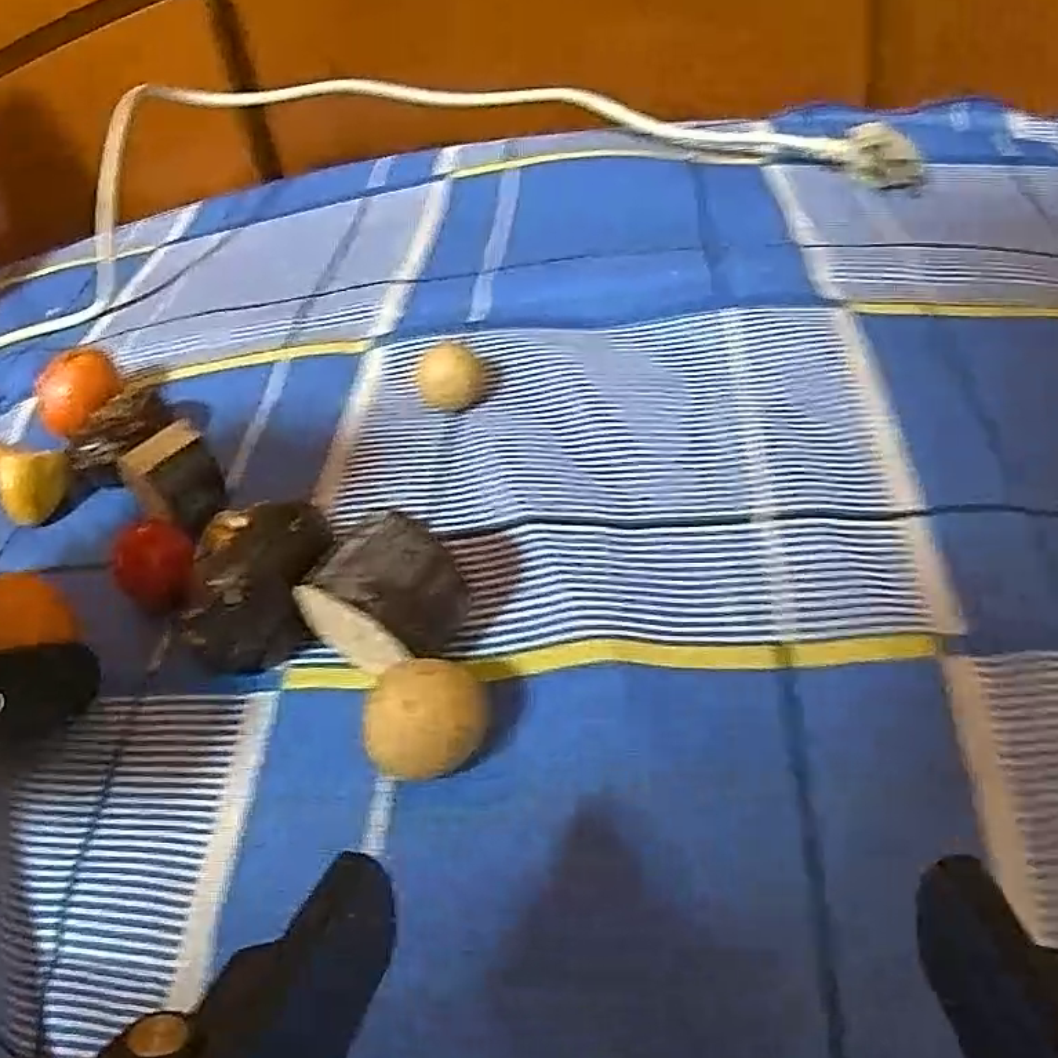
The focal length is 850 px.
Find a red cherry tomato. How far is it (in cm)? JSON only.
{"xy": [155, 555], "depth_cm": 21.1}
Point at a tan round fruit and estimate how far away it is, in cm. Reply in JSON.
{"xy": [431, 704], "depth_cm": 17.2}
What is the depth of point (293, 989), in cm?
7.8
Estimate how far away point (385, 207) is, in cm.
37.9
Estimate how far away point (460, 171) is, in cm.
39.0
